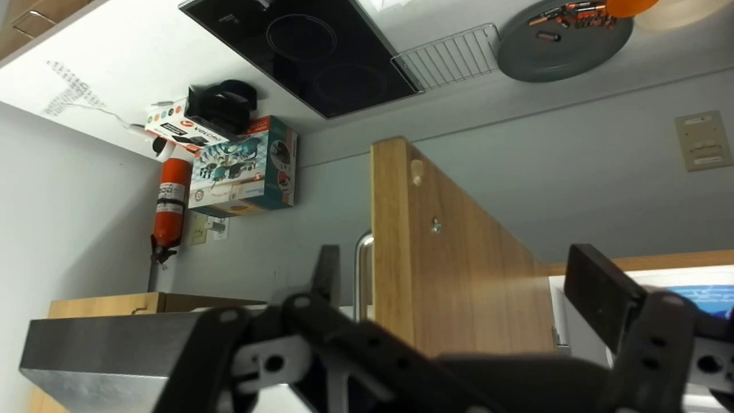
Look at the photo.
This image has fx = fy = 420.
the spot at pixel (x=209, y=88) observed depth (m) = 0.990
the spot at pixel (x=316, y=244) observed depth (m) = 1.194
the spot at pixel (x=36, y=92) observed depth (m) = 1.022
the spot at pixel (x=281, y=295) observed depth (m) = 1.220
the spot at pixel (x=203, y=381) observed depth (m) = 0.086
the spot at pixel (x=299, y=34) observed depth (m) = 0.826
